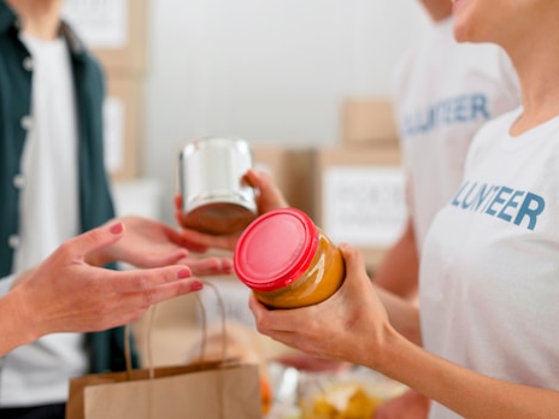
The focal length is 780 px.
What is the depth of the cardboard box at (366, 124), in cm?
249.2
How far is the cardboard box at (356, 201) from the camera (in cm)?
244.5
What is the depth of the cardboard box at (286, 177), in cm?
260.7
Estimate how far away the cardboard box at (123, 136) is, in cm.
258.4
